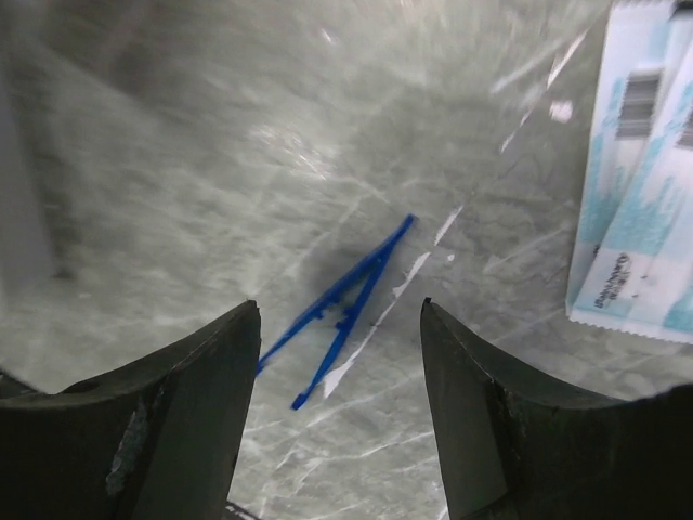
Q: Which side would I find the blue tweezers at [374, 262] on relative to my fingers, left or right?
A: Right.
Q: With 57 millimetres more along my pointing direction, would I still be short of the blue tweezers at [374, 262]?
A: No.
